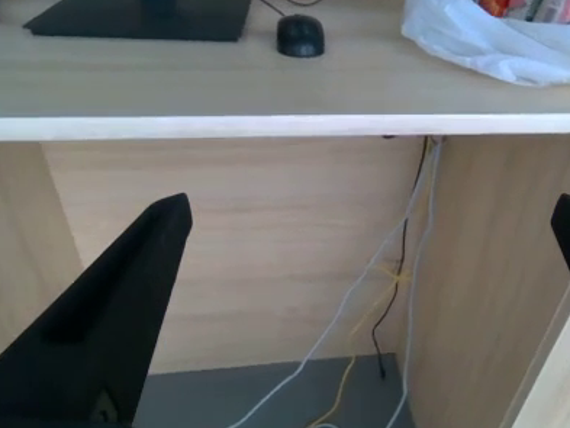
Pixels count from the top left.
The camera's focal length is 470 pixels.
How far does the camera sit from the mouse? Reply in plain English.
The estimated depth of the mouse from the camera is 47.0 cm.
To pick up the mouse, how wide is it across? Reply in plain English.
The breadth of the mouse is about 4.7 cm.
